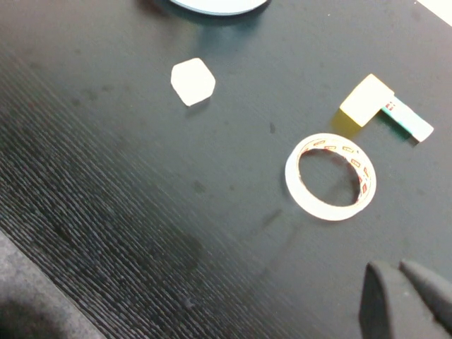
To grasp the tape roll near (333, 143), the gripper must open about 9.6 centimeters.
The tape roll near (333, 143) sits 48.9 centimeters from the camera.
